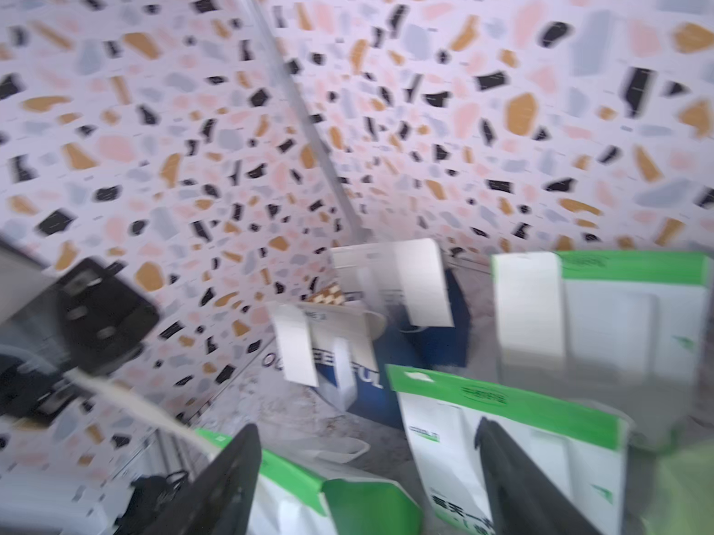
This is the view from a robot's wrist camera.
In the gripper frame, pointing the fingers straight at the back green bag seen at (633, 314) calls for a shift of 276 mm right and 104 mm down.
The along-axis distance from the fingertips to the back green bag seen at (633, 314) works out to 210 mm.
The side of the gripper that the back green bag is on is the right.
